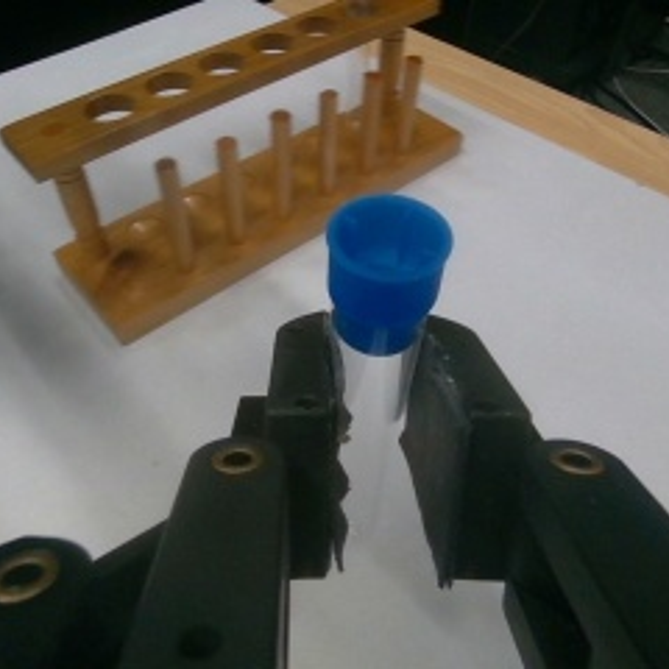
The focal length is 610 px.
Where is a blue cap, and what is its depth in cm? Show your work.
Position in the image: (386, 271)
Endpoints: (330, 274), (441, 274)
Size in the image = 441 - 330 = 111 px
Real size ≈ 1.2 cm
Depth = focal length · real size / size in the image = 610 · 1.2 / 111 = 6.6 cm
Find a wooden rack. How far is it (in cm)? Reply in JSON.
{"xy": [235, 154], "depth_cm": 26.7}
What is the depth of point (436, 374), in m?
0.083
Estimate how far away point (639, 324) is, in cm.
29.0
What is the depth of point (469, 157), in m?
0.381
